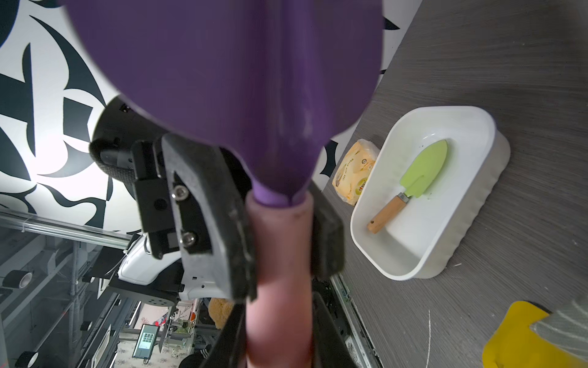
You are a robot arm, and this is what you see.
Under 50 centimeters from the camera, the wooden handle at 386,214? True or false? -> true
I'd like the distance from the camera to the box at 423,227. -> about 34.5 centimeters
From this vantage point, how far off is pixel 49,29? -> about 44.3 centimeters
